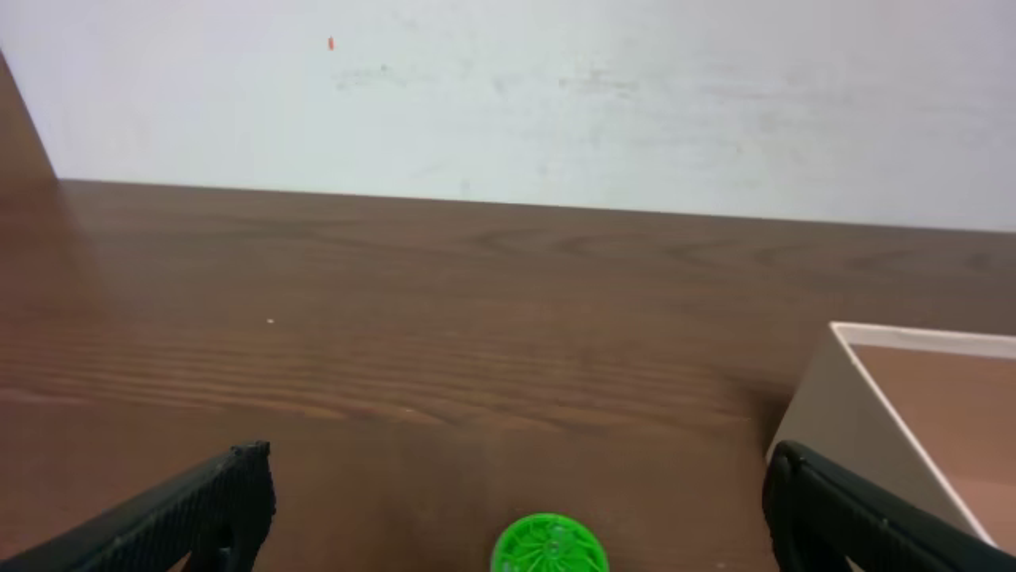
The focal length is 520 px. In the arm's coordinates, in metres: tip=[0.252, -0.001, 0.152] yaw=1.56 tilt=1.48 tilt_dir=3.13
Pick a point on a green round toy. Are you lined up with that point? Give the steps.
Green round toy: at (546, 545)
Spot straight below the gripper: below the image
Error right in the image: about 0.024 m
Error up in the image: about 0.071 m
Image right, in the arm's axes = (cos(yaw), sin(yaw)) = (cos(1.56), sin(1.56)) = (0.011, 1.000)
Image up, in the arm's axes = (-sin(yaw), cos(yaw)) = (-1.000, 0.011)
Move = error right * image right + error up * image up = 0.024 * (0.011, 1.000) + 0.071 * (-1.000, 0.011) = (-0.071, 0.025) m
Target = tip + move = (0.252, -0.001) + (-0.071, 0.025) = (0.181, 0.024) m
Distance to move = sqrt((-0.071)^2 + 0.025^2) = 0.075 m
Lined up (within 0.02 m)? 0.075 >= 0.02, so no
